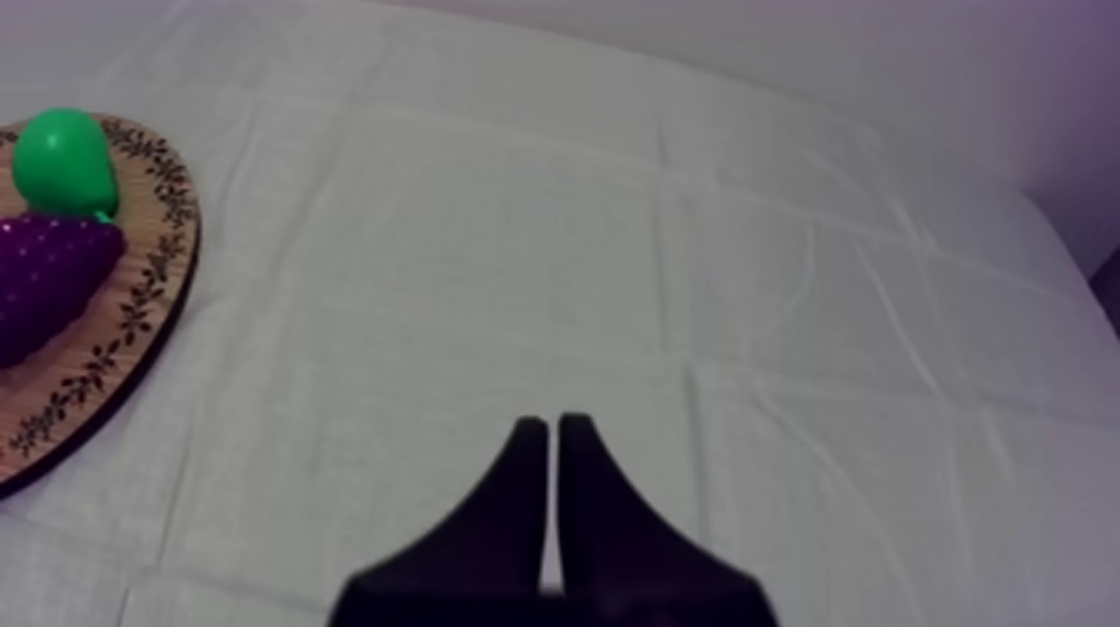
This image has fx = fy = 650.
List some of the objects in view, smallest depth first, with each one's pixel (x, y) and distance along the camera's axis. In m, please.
round wooden plate: [52, 402], 0.237 m
purple grape bunch: [50, 265], 0.248 m
green toy fruit: [62, 165], 0.284 m
white tablecloth: [850, 362], 0.389 m

